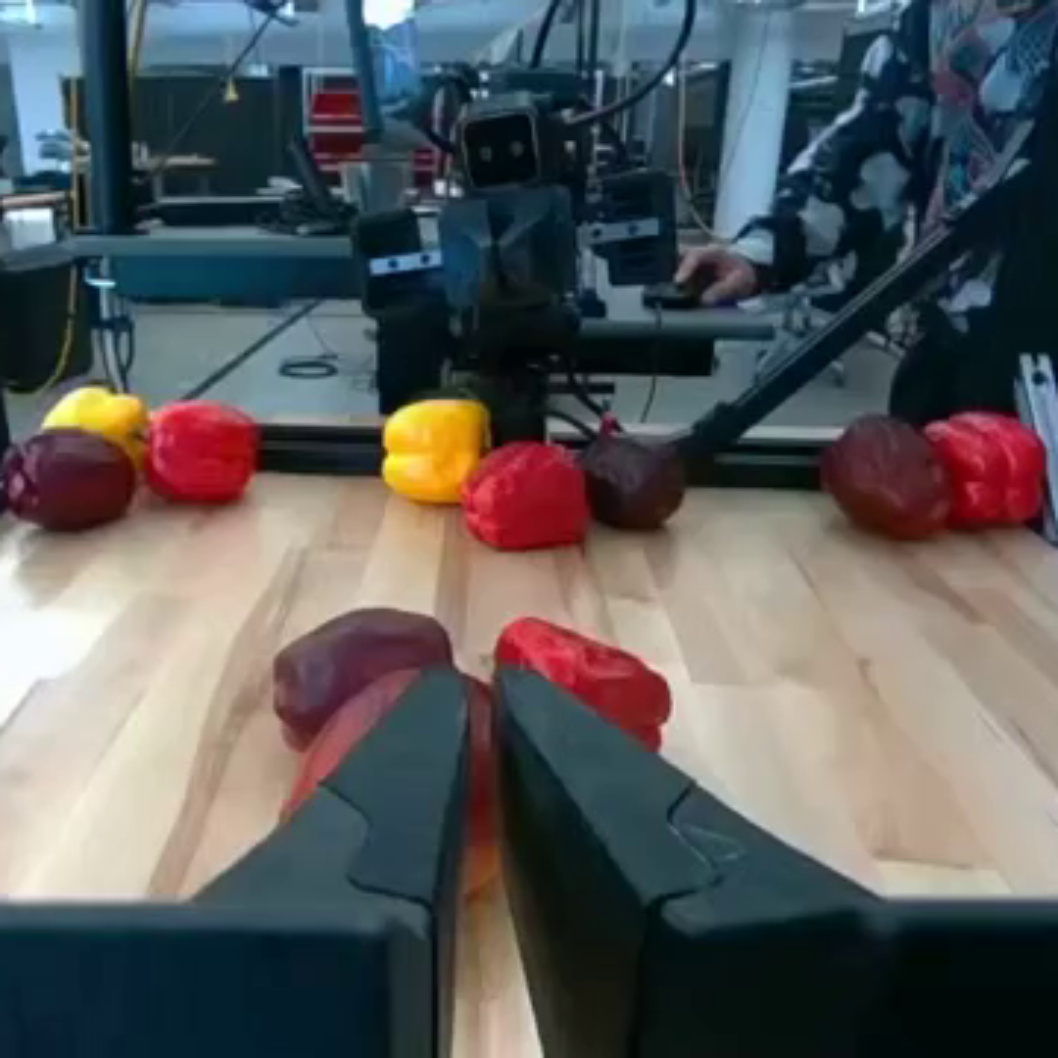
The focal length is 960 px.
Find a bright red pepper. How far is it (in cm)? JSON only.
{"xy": [988, 451], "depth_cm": 64.1}
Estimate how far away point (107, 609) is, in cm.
54.1
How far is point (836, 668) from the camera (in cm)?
47.7
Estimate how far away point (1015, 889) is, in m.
0.334
